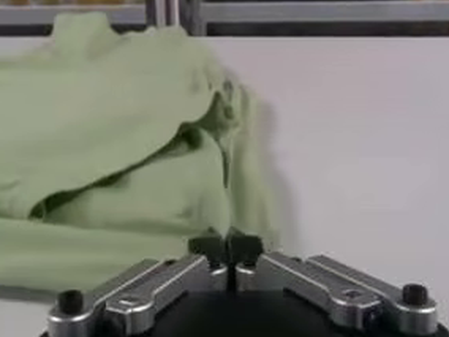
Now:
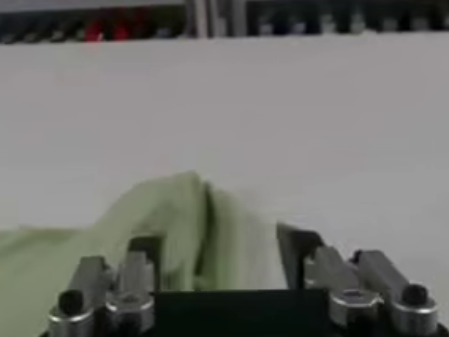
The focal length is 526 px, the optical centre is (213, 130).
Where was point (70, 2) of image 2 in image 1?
[26, 16]
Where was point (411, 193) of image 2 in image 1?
[405, 175]
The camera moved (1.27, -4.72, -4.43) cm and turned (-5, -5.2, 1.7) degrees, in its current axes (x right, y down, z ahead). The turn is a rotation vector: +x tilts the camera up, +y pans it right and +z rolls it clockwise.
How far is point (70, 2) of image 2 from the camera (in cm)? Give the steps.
Same point in image 1: (26, 16)
Lens distortion: small
Without the rotation = (26, 16) rotated by (5, 5.2, -1.7) degrees = (71, -24)
Parallax in y = -24 - 2 = -26 px
Pixels from centre = -24 - 130 = -154 px
Depth = (focal length * move down - pixels from centre * move ahead) / parallax = (526 * (-4.72) - (-154) * (-4.43)) / (-26) = (-2482.72 - 682.22) / (-26) = -3164.94 / (-26) = 121.7 cm
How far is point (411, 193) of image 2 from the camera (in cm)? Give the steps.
Same point in image 1: (405, 175)
Lens distortion: small
Without the rotation = (405, 175) rotated by (5, 5.2, -1.7) degrees = (461, 123)
Parallax in y = 123 - 193 = -70 px
Pixels from centre = 123 - 130 = -7 px
Depth = (focal length * move down - pixels from centre * move ahead) / parallax = (526 * (-4.72) - (-7) * (-4.43)) / (-70) = (-2482.72 - 31.01) / (-70) = -2513.73 / (-70) = 35.9 cm
